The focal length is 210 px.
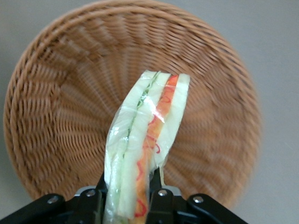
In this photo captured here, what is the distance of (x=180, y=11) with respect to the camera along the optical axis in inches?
8.18

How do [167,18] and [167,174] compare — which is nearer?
[167,18]

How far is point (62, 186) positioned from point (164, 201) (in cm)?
21.8

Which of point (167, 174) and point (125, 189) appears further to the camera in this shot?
point (167, 174)

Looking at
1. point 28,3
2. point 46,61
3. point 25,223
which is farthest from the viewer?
point 28,3

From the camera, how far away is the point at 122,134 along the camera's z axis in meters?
0.139

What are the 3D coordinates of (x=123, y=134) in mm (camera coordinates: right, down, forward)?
(-18, 15, 139)

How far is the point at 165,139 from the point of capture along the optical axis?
14.5cm

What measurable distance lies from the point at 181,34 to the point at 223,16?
7.4cm

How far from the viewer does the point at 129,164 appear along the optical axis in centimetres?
13.0

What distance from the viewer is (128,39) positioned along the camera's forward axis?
0.251m

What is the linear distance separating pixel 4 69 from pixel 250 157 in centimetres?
34.2

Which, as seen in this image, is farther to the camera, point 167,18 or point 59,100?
point 59,100

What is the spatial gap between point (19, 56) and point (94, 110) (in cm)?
13.2

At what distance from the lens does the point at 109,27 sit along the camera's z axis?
23.3 cm

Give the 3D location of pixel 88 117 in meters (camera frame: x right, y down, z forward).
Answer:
(-0.084, 0.008, 0.281)

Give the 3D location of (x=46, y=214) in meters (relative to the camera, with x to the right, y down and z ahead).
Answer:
(-0.050, 0.050, 0.100)

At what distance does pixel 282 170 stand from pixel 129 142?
259 millimetres

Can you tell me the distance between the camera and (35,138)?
0.266 meters

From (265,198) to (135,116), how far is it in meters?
0.264

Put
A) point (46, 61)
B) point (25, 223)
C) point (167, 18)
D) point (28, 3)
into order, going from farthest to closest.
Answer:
point (28, 3), point (46, 61), point (167, 18), point (25, 223)

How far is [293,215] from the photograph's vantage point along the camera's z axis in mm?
301

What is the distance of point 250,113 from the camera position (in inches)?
8.84
